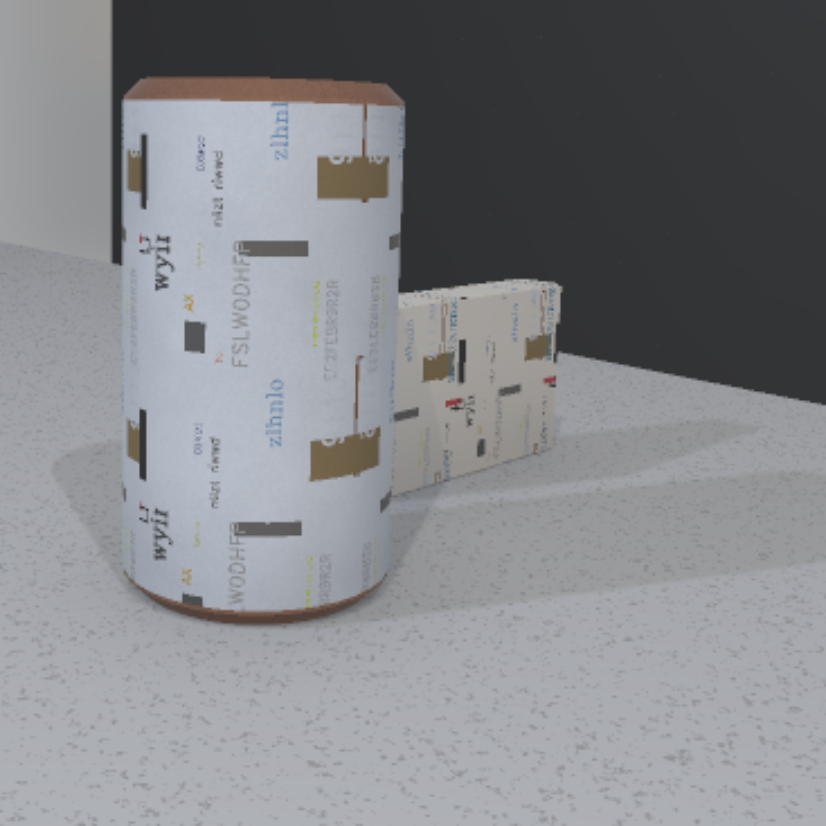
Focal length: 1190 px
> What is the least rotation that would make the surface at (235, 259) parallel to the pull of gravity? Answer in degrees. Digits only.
0
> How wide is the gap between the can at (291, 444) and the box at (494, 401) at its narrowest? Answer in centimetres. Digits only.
3.6
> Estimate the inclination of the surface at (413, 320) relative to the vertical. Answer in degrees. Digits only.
0
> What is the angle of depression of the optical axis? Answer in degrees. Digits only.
14
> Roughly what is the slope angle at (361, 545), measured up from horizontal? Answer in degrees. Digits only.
90
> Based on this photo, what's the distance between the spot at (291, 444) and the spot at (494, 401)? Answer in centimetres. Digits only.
14.9
